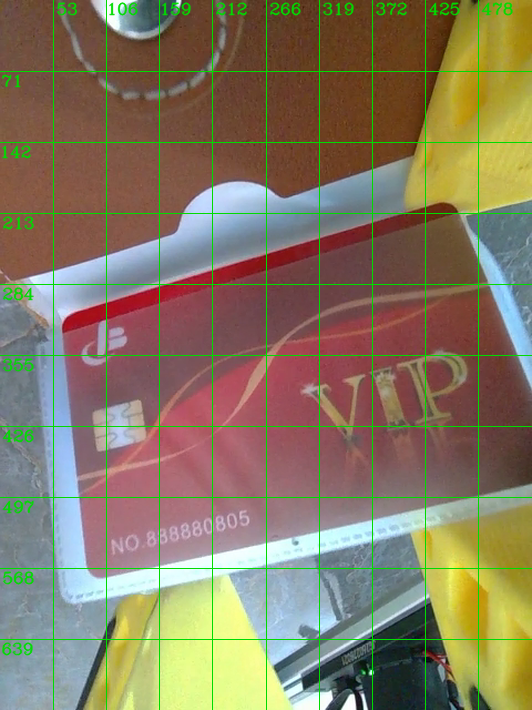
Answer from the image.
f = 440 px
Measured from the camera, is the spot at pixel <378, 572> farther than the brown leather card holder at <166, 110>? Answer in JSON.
{"estimate": true}
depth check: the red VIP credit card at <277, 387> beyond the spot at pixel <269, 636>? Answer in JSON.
{"estimate": false}
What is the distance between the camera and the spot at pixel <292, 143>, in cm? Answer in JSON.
{"estimate_cm": 8.2}
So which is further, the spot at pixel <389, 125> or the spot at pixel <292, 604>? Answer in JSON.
{"estimate": "spot at pixel <292, 604>"}
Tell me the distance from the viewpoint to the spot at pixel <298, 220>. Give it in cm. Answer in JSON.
{"estimate_cm": 9.4}
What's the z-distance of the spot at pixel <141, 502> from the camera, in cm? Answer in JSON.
{"estimate_cm": 7.8}
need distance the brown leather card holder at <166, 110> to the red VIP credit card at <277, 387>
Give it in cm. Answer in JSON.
{"estimate_cm": 5.3}
